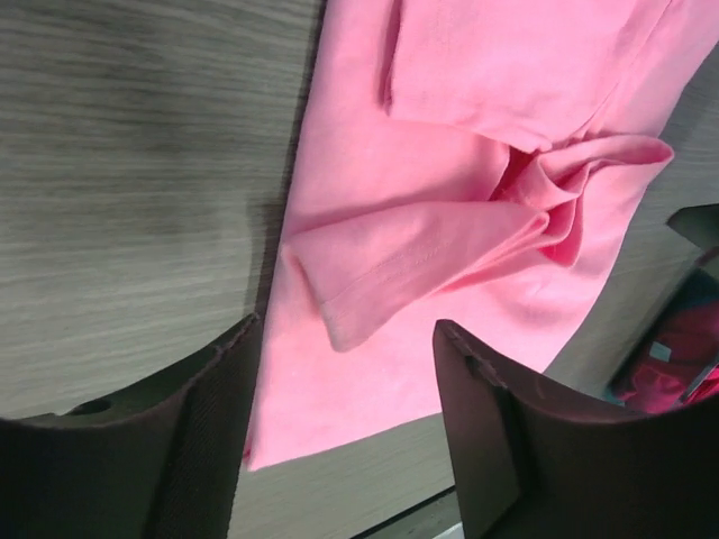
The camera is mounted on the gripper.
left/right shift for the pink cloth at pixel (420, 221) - right by 3.0 cm
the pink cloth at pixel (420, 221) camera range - 19.1 cm
